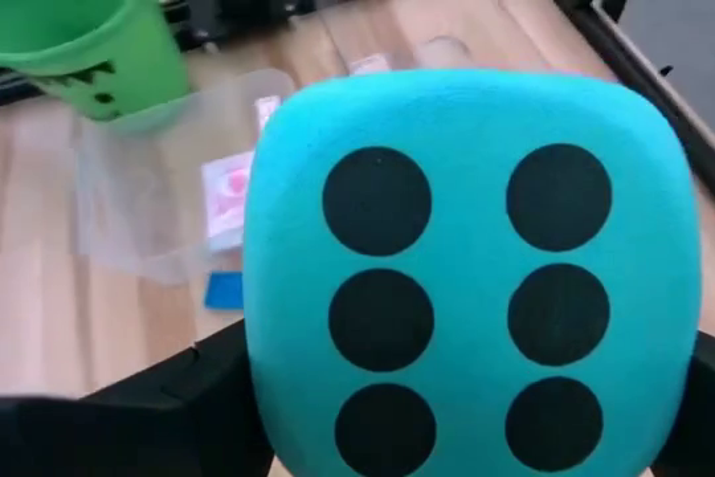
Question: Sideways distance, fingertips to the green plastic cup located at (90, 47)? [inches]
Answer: Left: 11 inches.

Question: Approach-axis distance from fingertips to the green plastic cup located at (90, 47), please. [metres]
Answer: 0.30 metres.

